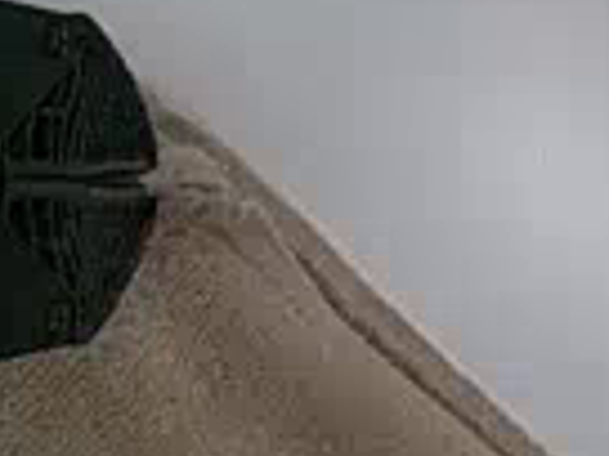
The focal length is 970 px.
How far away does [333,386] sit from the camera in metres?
0.272

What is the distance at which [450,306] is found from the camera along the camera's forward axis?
296 mm

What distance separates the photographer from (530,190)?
1.035 ft

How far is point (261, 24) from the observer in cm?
27.2

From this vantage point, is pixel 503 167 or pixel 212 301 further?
pixel 503 167

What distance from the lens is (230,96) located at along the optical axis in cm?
26.6

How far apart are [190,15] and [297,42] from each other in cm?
3.2

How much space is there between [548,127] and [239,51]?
0.115 metres

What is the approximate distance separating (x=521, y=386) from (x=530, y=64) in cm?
10.7

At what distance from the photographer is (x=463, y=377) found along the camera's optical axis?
0.296 meters

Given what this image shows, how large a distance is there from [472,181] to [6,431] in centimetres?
15.0

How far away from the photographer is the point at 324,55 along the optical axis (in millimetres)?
281

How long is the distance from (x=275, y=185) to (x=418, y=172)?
0.049 meters

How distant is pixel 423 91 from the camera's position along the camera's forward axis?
297mm

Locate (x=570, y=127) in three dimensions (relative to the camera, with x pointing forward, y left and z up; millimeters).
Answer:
(327, -93, 35)

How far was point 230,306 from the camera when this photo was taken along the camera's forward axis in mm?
260

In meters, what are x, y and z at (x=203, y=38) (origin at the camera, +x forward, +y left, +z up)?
(0.263, 0.025, 0.051)

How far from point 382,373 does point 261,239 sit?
0.174 ft

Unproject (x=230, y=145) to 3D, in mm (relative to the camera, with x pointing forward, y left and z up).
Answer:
(265, 18, 22)
